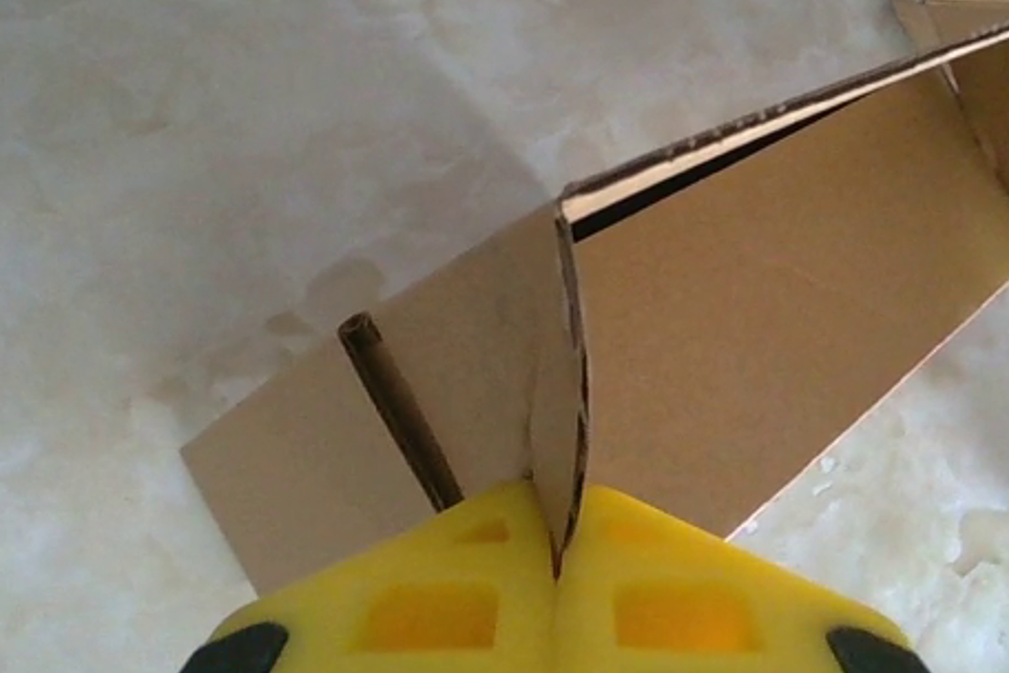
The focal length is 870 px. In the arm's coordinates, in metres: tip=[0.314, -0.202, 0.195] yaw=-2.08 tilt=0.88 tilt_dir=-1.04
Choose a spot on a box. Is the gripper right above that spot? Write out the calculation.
Box: at (680, 328)
Where the gripper would land: (242, 487)
Error right in the picture ≈ 0.038 m
Error up in the picture ≈ 0.028 m
Picture right, in the arm's axes = (cos(yaw), sin(yaw)) = (cos(-2.08), sin(-2.08)) = (-0.487, -0.873)
Picture up, in the arm's axes = (-sin(yaw), cos(yaw)) = (0.873, -0.487)
Move = error right × picture right + error up × picture up = 0.038 × (-0.487, -0.873) + 0.028 × (0.873, -0.487) = (0.006, -0.047) m
New position = tip + move = (0.314, -0.202) + (0.006, -0.047) = (0.320, -0.249) m
Length of the move = √(0.006² + (-0.047)²) = 0.047 m
Lined up (within 0.02 m)? 0.047 ≥ 0.02, so no
